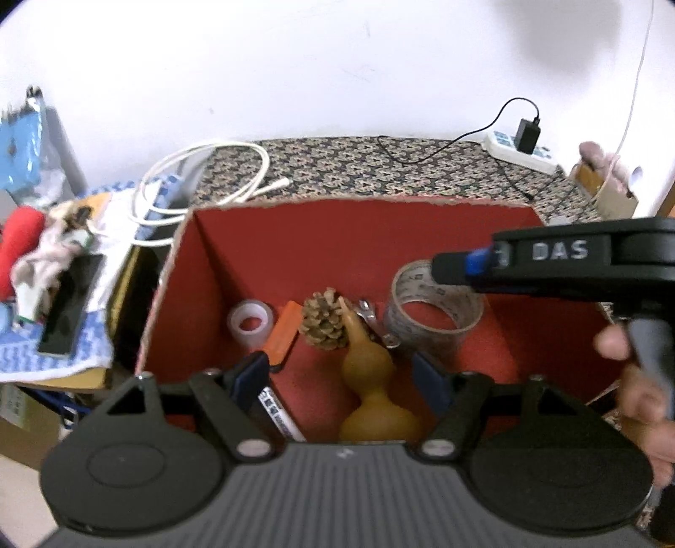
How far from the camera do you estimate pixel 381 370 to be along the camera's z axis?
0.225 meters

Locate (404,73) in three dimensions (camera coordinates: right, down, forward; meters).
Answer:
(0.107, -0.393, 0.498)

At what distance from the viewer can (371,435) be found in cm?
19.2

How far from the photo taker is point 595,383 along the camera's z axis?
164mm

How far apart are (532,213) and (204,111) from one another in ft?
1.880

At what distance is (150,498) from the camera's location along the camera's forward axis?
0.122ft

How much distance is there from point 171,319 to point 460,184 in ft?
1.559

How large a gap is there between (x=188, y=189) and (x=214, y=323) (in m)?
0.355

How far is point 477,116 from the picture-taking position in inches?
22.68

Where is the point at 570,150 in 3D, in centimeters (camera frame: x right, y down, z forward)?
(61.1, -35.5, 64.9)

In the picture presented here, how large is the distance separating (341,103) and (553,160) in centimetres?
47.1

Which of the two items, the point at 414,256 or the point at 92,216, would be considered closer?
the point at 414,256

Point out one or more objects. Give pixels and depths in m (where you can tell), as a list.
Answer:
- big tape roll (430, 312): 0.312 m
- orange block (281, 333): 0.274 m
- pine cone (323, 318): 0.257 m
- small clear roll (251, 323)
- box (236, 270): 0.261 m
- tan gourd (371, 380): 0.223 m

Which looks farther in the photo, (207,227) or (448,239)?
(448,239)

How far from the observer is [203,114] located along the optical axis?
499mm

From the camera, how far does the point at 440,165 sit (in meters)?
0.531

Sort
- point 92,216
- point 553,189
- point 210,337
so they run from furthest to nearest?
point 553,189
point 92,216
point 210,337

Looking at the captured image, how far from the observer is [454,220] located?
24.9 centimetres
